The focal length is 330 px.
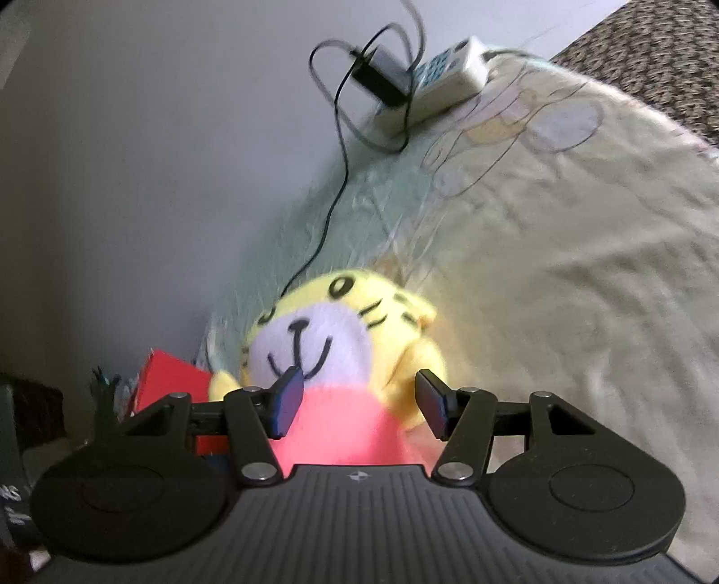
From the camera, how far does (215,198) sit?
0.542m

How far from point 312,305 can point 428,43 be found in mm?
447

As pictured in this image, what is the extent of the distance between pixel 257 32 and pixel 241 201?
29.4 centimetres

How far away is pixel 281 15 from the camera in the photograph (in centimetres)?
34.6

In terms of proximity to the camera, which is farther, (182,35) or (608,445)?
(182,35)

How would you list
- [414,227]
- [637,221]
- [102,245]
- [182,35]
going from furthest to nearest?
[102,245] → [182,35] → [414,227] → [637,221]

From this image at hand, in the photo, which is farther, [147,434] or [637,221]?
[637,221]

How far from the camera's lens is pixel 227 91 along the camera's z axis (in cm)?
41.7

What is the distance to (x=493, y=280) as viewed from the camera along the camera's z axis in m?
0.184

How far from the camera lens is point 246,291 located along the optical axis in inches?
21.93

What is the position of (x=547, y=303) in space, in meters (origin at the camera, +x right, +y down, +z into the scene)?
(0.094, 0.006, 0.150)

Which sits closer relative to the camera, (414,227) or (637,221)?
(637,221)

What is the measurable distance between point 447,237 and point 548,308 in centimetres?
10.0

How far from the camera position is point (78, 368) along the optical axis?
2.733 feet

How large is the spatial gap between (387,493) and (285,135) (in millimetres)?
531

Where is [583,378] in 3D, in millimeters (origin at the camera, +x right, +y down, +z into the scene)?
(96, 37, 119)

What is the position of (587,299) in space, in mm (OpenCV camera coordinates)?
(107, 4, 132)

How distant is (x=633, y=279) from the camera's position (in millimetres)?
115

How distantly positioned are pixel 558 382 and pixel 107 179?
0.705 m

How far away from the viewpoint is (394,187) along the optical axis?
32.4 centimetres

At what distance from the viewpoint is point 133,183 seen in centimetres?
48.9

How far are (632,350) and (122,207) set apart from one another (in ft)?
2.403

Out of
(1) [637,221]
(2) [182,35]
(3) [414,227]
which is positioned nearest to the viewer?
(1) [637,221]
